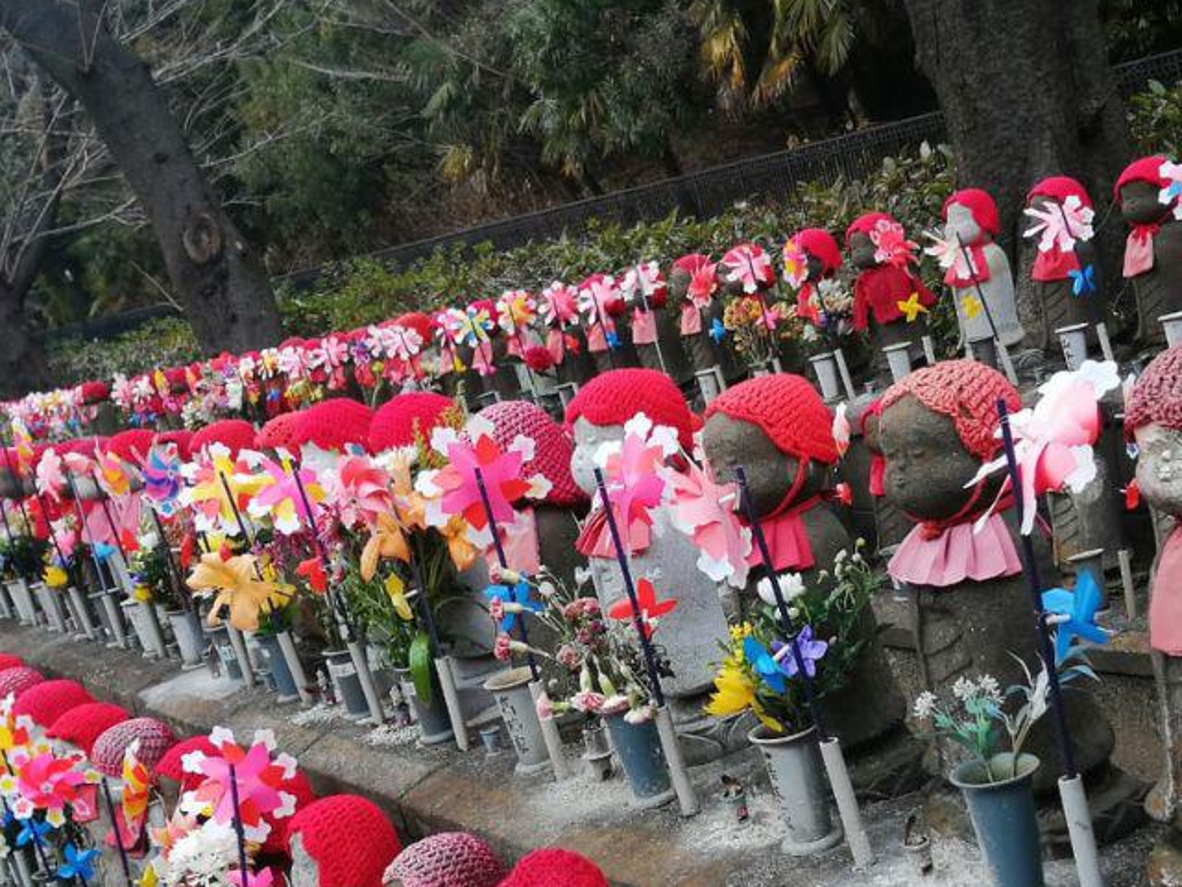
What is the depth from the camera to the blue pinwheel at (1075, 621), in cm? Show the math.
Edge pixels: (1079, 570), (1099, 647)
Actual size parallel to the image plane ≈ 13.6 cm
Size in pixels = sqrt((1099 - 1079)^2 + (647 - 570)^2) = 80 px
Focal length ≈ 1600 px
Distance from the camera = focal length * actual size / size in pixels = 1600 * 13.6 / 80 = 272.0 cm
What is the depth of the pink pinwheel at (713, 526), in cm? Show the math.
Edge pixels: (694, 464), (729, 587)
Actual size parallel to the image plane ≈ 26.1 cm
Size in pixels = sqrt((729 - 694)^2 + (587 - 464)^2) = 128 px
Distance from the camera = focal length * actual size / size in pixels = 1600 * 26.1 / 128 = 326.2 cm
